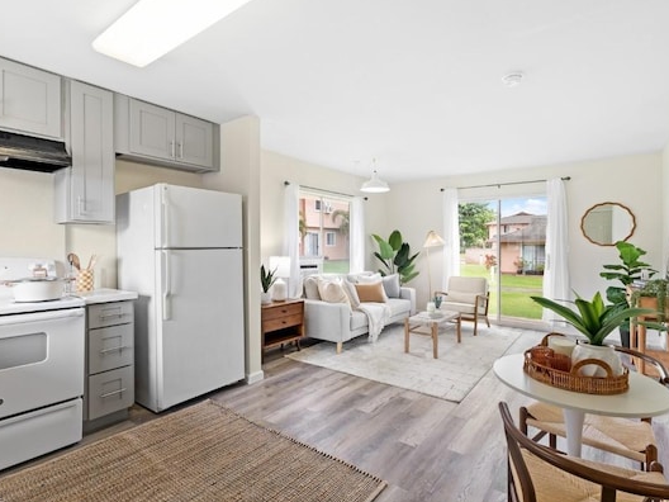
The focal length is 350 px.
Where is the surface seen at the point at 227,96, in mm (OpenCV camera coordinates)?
(-840, -1222, 2803)

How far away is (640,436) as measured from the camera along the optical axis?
1420mm

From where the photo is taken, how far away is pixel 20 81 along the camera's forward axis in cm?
230

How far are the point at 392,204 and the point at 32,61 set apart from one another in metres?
5.21

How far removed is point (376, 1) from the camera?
1669 mm

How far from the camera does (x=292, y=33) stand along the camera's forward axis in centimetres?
195

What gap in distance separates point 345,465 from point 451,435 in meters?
0.77

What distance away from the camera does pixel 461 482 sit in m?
1.87

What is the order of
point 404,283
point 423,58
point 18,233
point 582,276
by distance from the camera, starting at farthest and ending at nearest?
1. point 404,283
2. point 582,276
3. point 18,233
4. point 423,58

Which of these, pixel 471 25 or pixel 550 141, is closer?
pixel 471 25

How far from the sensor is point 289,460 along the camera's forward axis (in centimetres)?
209

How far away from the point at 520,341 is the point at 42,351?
4762 millimetres

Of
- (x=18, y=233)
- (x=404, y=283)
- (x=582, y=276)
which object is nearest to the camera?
(x=18, y=233)

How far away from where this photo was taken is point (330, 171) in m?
5.45

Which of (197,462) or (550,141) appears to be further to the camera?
(550,141)

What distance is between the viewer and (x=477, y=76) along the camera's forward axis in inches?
93.7

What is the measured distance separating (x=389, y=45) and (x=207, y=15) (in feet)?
3.27

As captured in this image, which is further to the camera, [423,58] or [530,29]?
[423,58]

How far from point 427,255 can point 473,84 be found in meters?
3.95

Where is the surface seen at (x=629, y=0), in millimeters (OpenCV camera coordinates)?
(1408, -1195, 1592)

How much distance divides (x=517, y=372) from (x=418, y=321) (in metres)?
2.56

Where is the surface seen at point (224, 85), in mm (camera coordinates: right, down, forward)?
(-799, -1219, 2603)

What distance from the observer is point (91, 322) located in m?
2.48
